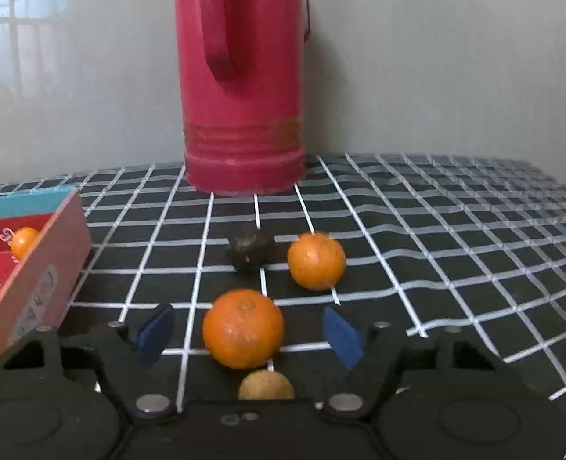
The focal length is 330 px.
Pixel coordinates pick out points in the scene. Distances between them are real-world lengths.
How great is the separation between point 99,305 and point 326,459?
0.650 feet

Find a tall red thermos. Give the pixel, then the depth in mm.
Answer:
(243,66), 280 mm

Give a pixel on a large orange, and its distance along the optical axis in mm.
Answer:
(243, 328), 146 mm

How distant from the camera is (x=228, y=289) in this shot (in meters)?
0.22

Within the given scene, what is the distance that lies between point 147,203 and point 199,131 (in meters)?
0.10

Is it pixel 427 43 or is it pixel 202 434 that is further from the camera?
pixel 427 43

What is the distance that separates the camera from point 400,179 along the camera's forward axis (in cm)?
39.6

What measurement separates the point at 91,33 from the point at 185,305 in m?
0.43

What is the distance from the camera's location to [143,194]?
34.8 centimetres

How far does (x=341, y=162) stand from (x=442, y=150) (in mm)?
212

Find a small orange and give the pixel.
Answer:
(24,241)

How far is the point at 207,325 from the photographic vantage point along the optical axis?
0.506ft

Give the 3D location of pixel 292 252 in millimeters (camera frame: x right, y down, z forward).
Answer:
(6, 15, 209)

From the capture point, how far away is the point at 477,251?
0.842ft

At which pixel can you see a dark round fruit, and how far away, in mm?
(251, 249), 223 mm

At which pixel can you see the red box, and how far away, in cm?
(39, 281), 15.1 cm

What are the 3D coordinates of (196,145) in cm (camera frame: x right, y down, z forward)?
(-9.2, -9.1, 33.7)

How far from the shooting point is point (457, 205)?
13.20 inches

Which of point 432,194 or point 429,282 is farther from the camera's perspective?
point 432,194

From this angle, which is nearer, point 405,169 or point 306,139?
point 405,169

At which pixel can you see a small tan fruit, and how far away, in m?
(266, 385), 0.126 m

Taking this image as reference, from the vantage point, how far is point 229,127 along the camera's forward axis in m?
0.31

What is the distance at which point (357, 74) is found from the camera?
1.438 ft
